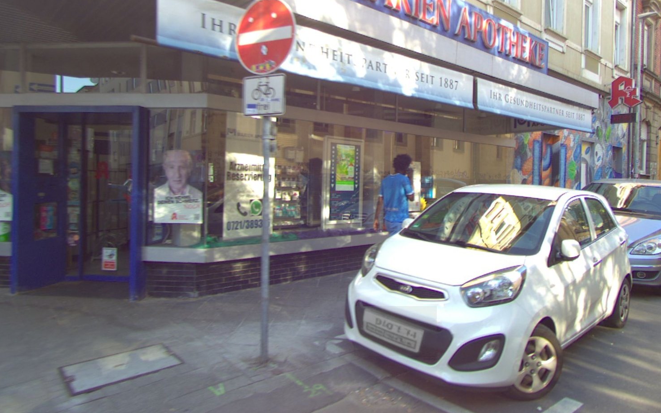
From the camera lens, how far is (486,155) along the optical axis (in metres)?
10.6

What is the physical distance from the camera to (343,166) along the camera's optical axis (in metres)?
7.23

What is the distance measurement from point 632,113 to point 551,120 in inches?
307

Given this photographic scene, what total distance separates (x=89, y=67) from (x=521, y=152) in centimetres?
912

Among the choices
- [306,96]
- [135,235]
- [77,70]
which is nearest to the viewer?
[135,235]

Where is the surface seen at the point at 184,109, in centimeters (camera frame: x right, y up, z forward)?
(-179, 115, 545)

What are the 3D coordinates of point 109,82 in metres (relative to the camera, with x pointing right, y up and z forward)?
(-3.78, 2.05, 7.56)

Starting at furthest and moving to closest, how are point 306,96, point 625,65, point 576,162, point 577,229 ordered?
point 625,65 → point 576,162 → point 306,96 → point 577,229

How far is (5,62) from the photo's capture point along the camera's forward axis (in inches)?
222

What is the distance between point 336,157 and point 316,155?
430 millimetres

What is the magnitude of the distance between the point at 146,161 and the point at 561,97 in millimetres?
7589

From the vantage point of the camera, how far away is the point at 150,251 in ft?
17.6

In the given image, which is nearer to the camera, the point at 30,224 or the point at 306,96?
the point at 30,224

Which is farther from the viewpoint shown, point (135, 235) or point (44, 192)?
point (44, 192)

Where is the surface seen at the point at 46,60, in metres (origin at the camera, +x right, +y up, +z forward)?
(-4.02, 1.98, 6.22)

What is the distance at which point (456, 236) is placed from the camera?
4.08 meters

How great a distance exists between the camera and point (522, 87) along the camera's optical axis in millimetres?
7286

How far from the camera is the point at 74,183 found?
6238 mm

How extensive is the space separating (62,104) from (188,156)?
161cm

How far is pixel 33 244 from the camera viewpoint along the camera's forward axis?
5.64m

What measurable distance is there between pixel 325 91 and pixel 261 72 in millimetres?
4311

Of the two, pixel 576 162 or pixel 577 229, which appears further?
pixel 576 162

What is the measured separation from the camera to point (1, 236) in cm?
562
